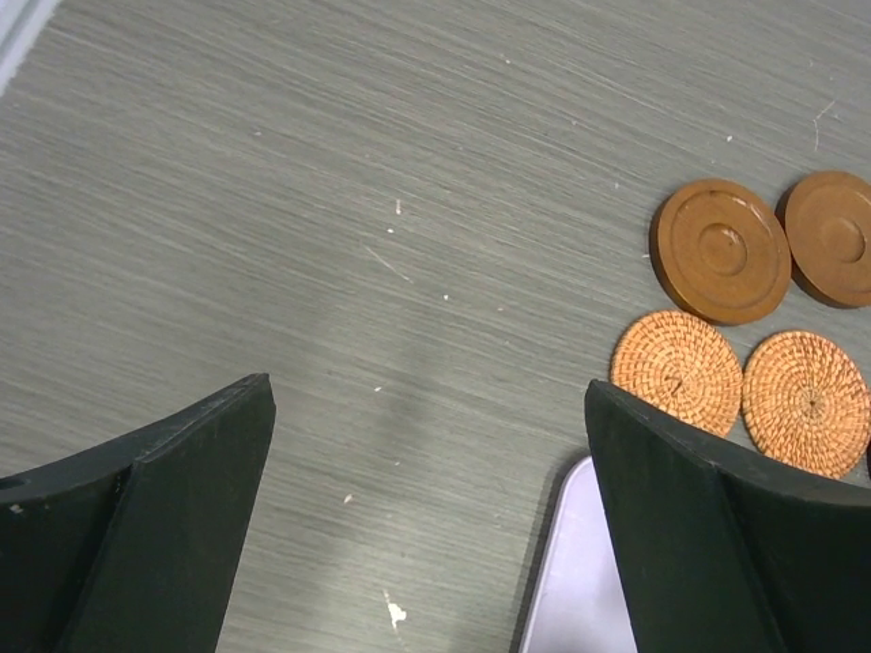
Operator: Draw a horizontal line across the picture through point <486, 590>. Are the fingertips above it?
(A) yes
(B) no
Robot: A
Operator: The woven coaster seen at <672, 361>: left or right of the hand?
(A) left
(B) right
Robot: B
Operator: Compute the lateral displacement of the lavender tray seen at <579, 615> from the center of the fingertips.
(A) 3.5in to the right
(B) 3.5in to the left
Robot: A
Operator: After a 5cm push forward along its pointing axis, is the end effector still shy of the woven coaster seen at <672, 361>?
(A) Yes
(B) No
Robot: A
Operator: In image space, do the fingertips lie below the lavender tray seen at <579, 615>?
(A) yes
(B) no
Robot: B
